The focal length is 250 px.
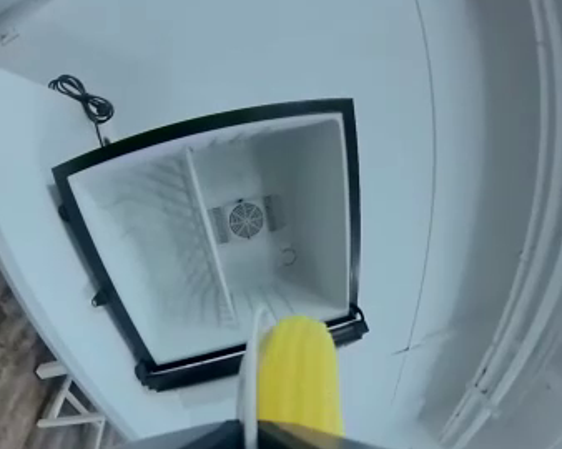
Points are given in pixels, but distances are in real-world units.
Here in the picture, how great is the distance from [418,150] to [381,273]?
688 mm

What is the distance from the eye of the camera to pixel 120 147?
0.319 metres

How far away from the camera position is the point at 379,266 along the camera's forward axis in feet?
4.547

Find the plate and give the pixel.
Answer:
[250, 408]

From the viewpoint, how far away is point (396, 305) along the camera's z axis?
59.37 inches

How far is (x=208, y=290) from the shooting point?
614mm

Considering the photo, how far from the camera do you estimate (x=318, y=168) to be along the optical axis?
0.492m

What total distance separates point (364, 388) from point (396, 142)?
5.736ft

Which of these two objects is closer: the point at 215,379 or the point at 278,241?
the point at 215,379

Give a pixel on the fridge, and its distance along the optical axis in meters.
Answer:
[220, 233], 0.594 meters

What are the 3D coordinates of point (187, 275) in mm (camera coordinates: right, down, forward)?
(-234, 119, 589)

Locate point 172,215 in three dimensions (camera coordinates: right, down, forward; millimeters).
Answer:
(-244, -29, 549)

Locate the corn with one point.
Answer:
[300,373]

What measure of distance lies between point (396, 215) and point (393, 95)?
58.8 cm

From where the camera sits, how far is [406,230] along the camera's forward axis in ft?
4.515

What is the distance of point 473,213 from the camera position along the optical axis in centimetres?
149.5

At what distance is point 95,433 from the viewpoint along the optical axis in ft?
2.447

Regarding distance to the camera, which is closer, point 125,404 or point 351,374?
point 125,404

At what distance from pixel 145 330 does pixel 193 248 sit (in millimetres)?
235

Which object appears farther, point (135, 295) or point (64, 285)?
point (135, 295)
